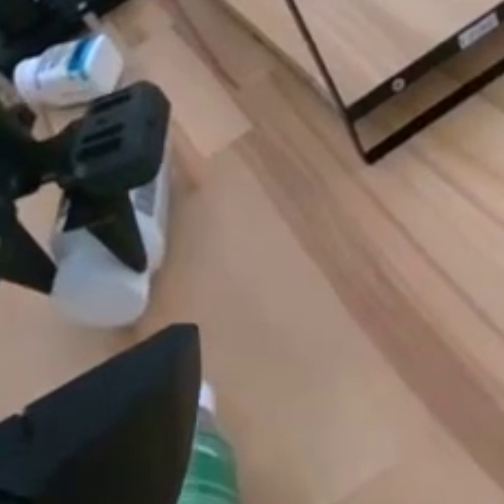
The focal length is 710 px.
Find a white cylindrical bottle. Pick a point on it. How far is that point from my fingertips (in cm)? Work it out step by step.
Where the fingertips would meet: pixel (401, 349), depth ≈ 10.9 cm
White cylindrical bottle: pixel (64, 75), depth ≈ 58.5 cm
Forward = object depth - fingertip depth = 58.5 - 10.9 = 47.6 cm
Right of the fingertips ≈ -23.3 cm
Down from the fingertips ≈ -14.6 cm
Distance = sqrt(forward^2 + right^2 + down^2) = sqrt(47.6^2 + (-23.3)^2 + (-14.6)^2) = 55.0 cm
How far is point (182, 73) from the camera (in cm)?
58.5
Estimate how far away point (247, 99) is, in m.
0.527
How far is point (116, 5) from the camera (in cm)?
71.7
